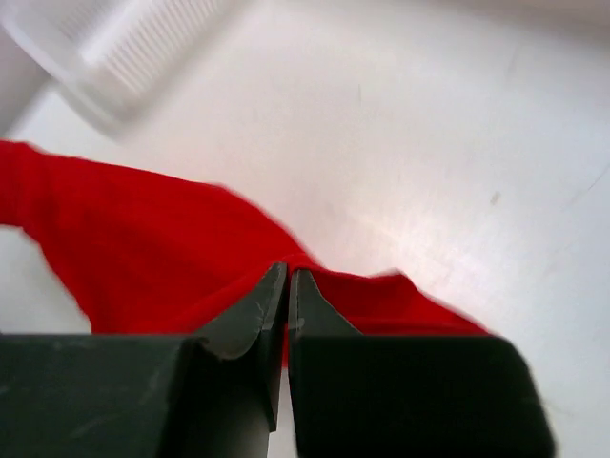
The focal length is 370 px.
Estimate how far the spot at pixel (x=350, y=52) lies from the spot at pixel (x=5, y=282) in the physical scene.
62.0 cm
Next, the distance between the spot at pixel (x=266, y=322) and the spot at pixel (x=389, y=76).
48.9 cm
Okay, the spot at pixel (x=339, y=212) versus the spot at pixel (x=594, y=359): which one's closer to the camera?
The spot at pixel (x=594, y=359)
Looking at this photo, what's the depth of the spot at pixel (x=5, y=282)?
56.1 cm
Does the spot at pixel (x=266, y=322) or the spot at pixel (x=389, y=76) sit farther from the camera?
The spot at pixel (x=389, y=76)
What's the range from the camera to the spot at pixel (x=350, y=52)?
53.3 cm
